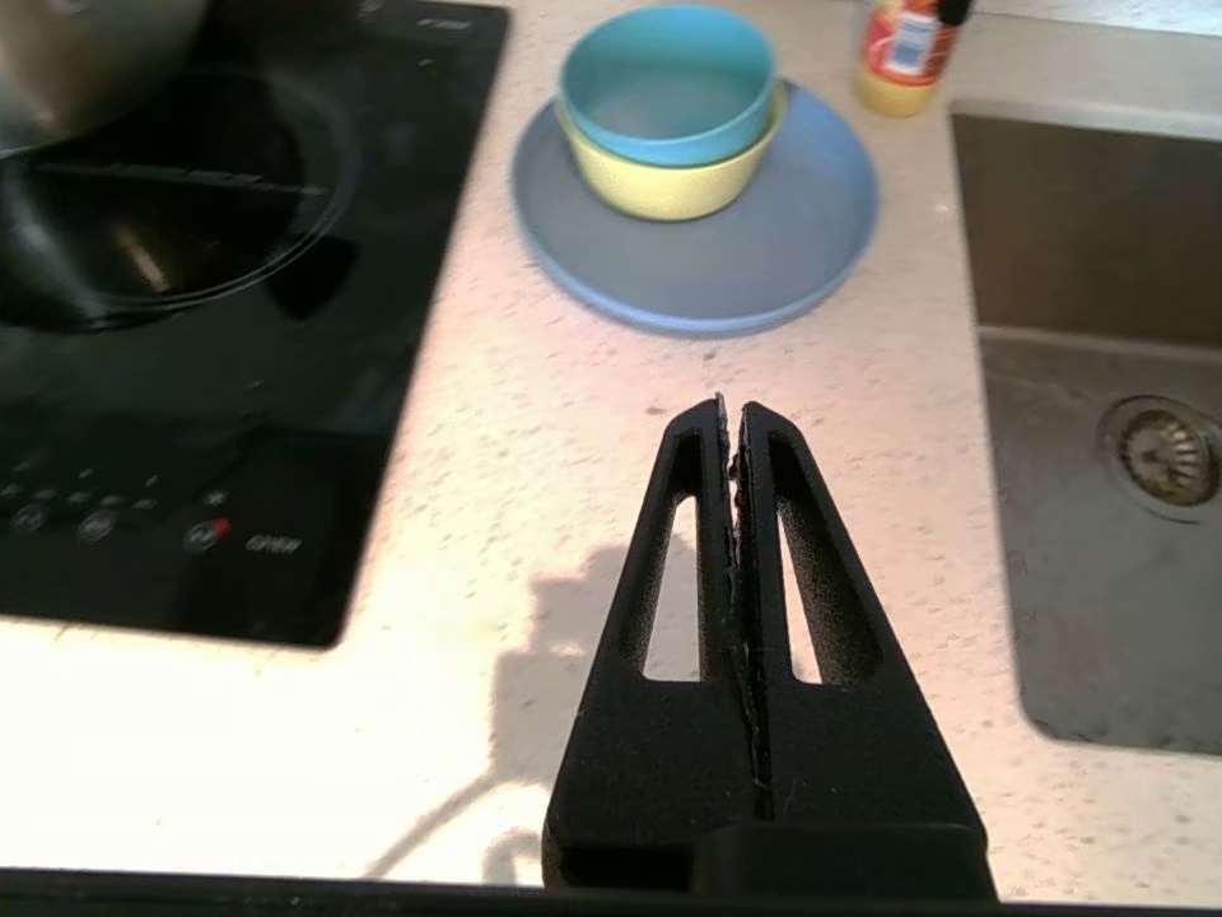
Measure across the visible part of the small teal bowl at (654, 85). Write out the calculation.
True size ≈ 11.0 cm
Endpoints: (560, 85), (774, 85)
Size in pixels = 774 − 560 = 214 px
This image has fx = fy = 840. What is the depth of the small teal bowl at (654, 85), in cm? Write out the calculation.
Distance from the camera = focal length × true size ÷ size in pixels = 840 × 11.0 ÷ 214 = 43.2 cm
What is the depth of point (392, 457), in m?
0.39
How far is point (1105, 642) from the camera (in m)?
0.61
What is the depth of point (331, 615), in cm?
34.9
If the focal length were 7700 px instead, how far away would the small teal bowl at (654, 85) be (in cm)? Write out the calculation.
Distance from the camera = focal length × true size ÷ size in pixels = 7700 × 11.0 ÷ 214 = 395.8 cm
